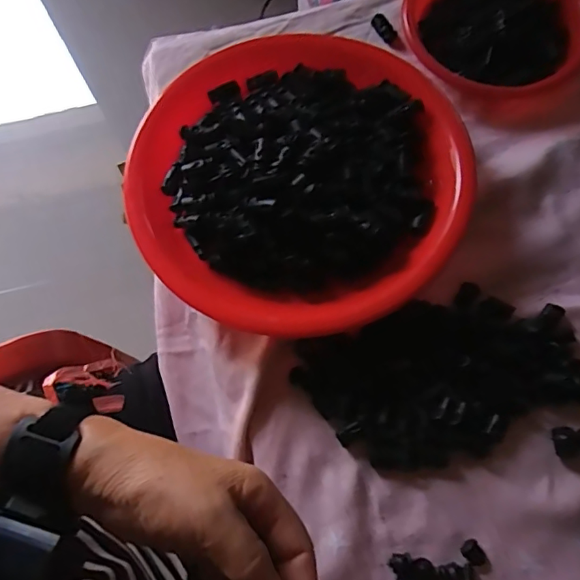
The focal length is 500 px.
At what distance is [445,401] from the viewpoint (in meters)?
0.35

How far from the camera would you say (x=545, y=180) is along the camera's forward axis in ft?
1.33

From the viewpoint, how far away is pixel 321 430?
1.176 ft

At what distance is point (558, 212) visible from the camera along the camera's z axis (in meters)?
0.40

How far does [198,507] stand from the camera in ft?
0.84

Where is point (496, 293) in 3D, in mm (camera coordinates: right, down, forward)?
(155, 2, 383)

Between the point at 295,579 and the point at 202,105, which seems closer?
the point at 295,579

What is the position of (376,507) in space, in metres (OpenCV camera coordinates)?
(0.058, 0.146, 0.344)

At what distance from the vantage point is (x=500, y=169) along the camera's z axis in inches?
16.28

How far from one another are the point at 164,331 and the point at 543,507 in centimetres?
30.2

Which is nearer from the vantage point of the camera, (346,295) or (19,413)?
(19,413)

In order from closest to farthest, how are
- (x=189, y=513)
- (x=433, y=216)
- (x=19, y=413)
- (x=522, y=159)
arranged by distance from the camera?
1. (x=189, y=513)
2. (x=19, y=413)
3. (x=433, y=216)
4. (x=522, y=159)

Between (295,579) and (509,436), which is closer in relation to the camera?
(295,579)

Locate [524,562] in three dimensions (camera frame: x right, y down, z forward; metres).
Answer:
(0.151, 0.175, 0.334)

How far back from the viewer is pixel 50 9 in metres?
1.48

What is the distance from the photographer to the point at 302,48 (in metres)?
0.42

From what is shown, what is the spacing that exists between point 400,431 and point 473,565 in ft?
0.30

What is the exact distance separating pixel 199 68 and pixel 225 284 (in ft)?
0.64

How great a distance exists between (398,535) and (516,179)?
11.05 inches

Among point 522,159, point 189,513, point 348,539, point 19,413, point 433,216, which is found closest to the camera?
point 189,513

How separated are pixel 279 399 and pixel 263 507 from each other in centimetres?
9.1

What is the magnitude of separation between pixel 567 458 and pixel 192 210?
0.32m

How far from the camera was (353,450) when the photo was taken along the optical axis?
352mm
